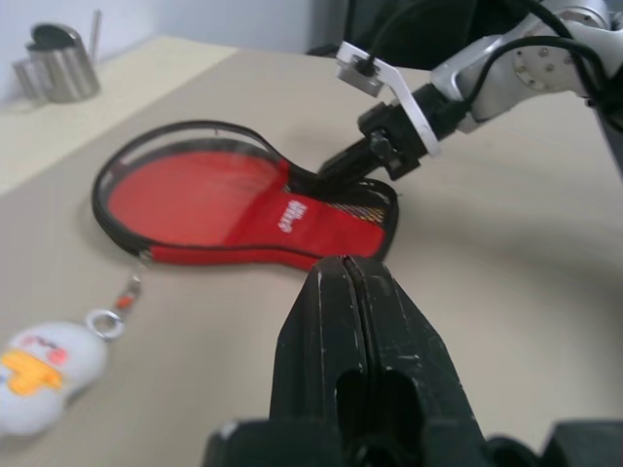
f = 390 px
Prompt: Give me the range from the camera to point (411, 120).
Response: Around 29.6 cm

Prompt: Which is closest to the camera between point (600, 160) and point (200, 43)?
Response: Point (600, 160)

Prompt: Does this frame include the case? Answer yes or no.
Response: Yes

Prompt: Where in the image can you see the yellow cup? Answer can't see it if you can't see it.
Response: can't see it

